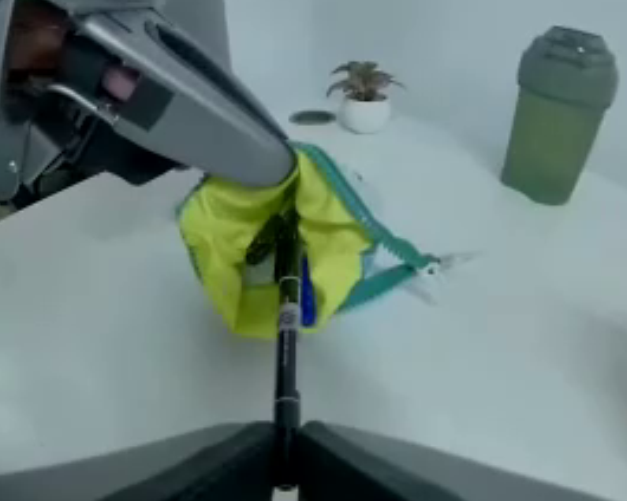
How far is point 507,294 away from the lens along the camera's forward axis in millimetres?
225

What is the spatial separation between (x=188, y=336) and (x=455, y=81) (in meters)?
0.526

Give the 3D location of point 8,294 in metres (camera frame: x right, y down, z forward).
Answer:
(-0.227, 0.034, 0.215)

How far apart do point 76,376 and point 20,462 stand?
5.5cm

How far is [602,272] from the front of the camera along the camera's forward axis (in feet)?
0.782

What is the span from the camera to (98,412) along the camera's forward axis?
0.156 meters

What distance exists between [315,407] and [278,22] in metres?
0.613

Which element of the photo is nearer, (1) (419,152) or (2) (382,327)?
(2) (382,327)

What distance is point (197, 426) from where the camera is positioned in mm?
156

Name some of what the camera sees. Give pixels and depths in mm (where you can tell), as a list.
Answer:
- black pen (287, 350)
- blue pen (308, 310)
- yellow pencil pouch (254, 251): 181 mm

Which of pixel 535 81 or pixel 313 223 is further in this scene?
pixel 535 81

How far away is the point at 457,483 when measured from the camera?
0.066 meters

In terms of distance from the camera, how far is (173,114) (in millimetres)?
124

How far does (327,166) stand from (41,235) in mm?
273

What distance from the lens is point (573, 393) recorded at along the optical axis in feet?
0.542

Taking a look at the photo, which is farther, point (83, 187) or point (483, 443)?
point (83, 187)

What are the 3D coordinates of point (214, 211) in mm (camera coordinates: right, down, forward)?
(-48, -19, 167)

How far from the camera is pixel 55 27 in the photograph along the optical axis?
10.2 cm
